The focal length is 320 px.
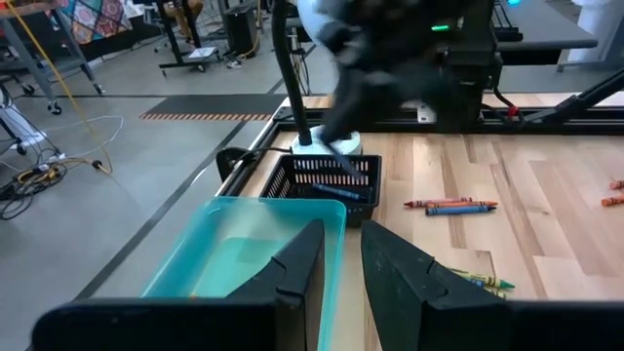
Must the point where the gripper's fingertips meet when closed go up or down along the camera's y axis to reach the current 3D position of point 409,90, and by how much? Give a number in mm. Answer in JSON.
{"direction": "up", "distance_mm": 79}

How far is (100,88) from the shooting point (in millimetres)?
3866

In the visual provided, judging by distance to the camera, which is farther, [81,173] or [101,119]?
[101,119]

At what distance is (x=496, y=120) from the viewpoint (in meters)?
0.567

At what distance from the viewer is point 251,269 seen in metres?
0.389

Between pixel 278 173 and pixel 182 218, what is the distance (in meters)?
1.507

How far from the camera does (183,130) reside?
2.721m

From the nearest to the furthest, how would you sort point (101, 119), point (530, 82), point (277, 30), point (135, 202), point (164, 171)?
point (277, 30) < point (135, 202) < point (164, 171) < point (530, 82) < point (101, 119)

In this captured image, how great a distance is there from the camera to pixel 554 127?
534mm

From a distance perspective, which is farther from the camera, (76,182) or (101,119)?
(101,119)

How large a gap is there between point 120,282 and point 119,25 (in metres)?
5.137

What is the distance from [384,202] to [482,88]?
0.272 metres

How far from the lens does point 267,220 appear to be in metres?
0.417

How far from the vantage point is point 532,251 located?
0.362 metres

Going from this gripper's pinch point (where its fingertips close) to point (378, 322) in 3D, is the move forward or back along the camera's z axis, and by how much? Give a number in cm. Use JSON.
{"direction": "back", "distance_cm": 2.5}

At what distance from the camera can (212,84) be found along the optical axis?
356.2 cm

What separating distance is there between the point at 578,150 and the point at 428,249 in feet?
1.088

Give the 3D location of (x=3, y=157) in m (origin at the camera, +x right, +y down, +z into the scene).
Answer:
(-2.571, -0.174, 2.583)

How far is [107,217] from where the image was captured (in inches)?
73.98

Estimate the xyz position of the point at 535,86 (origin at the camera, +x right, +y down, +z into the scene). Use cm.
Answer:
(181.8, -75.9, 257.3)

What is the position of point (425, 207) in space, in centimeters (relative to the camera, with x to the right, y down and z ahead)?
(15.4, 4.0, 44.0)

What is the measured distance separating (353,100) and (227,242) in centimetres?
26.6

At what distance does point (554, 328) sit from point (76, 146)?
3.409 metres

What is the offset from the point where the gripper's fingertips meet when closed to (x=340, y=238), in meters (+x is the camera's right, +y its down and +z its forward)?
(0.018, 0.046, 0.233)

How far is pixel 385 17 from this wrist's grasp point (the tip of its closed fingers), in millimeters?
187

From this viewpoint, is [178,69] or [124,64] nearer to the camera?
[178,69]

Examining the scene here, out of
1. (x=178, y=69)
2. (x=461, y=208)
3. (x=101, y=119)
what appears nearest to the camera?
(x=461, y=208)
